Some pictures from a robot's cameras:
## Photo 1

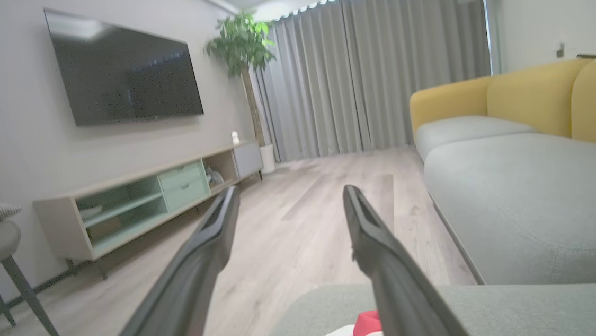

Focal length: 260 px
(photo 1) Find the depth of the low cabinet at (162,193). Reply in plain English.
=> The scene depth at the low cabinet at (162,193) is 1.77 m.
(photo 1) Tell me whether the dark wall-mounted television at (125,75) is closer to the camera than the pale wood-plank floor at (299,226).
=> no
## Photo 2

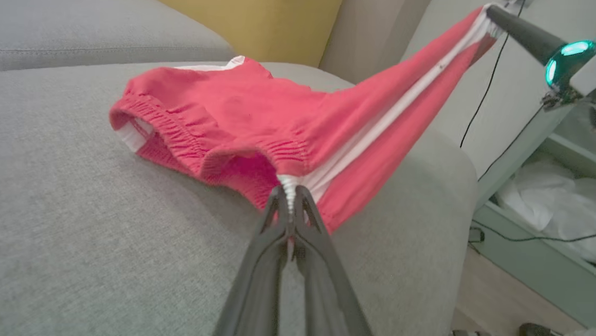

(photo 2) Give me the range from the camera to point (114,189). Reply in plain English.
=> The picture puts point (114,189) at a depth of 0.17 m.
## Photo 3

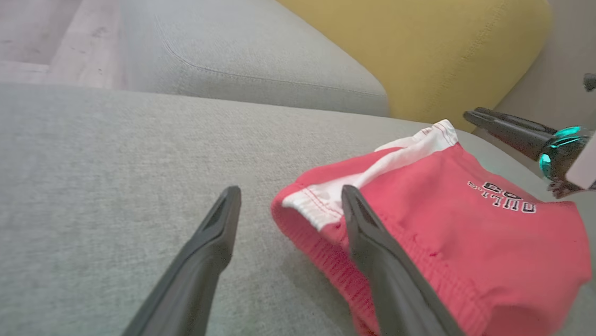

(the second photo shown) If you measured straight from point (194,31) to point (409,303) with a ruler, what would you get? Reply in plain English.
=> The direct distance between point (194,31) and point (409,303) works out to 0.75 m.
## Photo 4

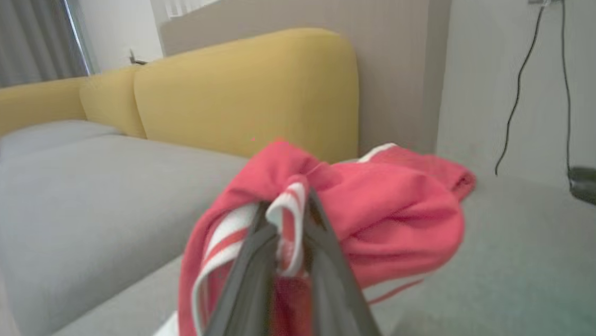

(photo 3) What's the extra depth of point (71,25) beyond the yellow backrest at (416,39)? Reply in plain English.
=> Taking the yellow backrest at (416,39) as the reference, point (71,25) is farther away by 0.34 m.
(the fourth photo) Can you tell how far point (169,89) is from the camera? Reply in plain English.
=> The z-distance from the camera to point (169,89) is 1.05 m.
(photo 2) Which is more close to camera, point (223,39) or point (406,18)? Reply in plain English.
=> Of point (406,18) and point (223,39), the one nearer the lens is point (223,39).
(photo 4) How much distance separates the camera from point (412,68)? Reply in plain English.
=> The scene depth at point (412,68) is 0.76 m.
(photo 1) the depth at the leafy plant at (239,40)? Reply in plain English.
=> The leafy plant at (239,40) sits 2.88 m from the camera.
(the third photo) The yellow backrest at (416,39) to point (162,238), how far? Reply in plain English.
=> Measured point to point, the yellow backrest at (416,39) and point (162,238) are 0.76 m apart.
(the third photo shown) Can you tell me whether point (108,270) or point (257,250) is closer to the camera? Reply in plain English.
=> Between point (108,270) and point (257,250), the one more in the foreground is point (108,270).
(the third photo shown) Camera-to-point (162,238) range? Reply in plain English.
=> The camera's distance to point (162,238) comes out to 0.12 m.
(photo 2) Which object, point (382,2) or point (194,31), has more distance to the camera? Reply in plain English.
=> Ranking point (382,2) and point (194,31) by depth, the farther comes out as point (382,2).
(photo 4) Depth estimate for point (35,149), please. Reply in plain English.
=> The distance from the camera to point (35,149) is 1.16 m.
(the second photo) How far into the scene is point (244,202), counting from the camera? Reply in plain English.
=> The picture puts point (244,202) at a depth of 0.20 m.
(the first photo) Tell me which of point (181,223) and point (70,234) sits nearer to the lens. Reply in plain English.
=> Between point (181,223) and point (70,234), the one closer to the camera is point (70,234).
